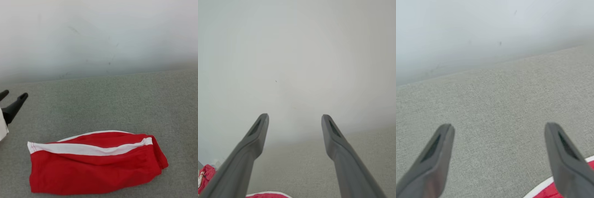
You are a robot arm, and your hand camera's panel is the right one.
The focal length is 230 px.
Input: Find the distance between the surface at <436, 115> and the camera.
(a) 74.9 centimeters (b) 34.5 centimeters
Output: (b)
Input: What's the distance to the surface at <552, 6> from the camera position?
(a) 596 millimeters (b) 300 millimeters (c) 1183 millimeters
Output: (a)
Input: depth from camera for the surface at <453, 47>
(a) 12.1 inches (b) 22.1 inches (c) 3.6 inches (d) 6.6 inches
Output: (b)
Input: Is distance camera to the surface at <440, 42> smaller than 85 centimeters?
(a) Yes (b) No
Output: (a)
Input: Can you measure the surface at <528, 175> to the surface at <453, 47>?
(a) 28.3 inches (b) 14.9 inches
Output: (b)
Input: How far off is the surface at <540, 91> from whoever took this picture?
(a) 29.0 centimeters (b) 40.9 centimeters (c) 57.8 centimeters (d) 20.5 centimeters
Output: (b)
